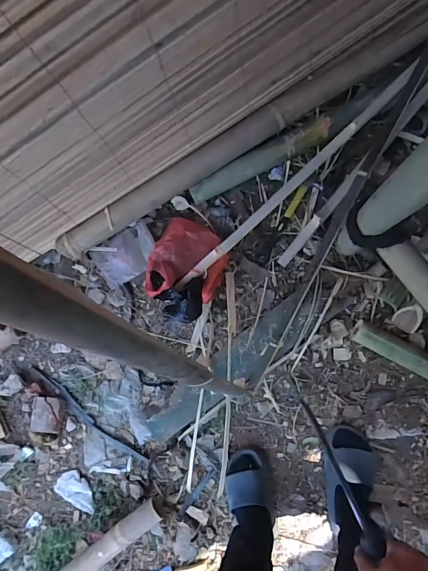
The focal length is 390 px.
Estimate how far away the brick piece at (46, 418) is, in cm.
114.3
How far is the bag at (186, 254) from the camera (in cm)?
105.6
